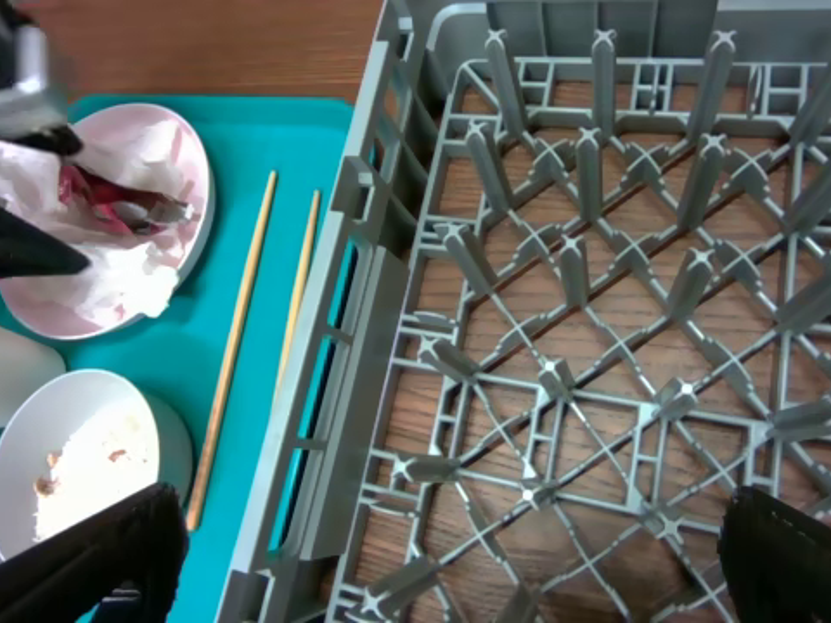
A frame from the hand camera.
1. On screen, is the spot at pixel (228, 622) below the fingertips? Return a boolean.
True
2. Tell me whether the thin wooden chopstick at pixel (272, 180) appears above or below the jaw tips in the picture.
Above
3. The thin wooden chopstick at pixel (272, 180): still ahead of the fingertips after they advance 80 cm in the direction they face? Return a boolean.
False
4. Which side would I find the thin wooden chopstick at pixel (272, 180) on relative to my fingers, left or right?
left
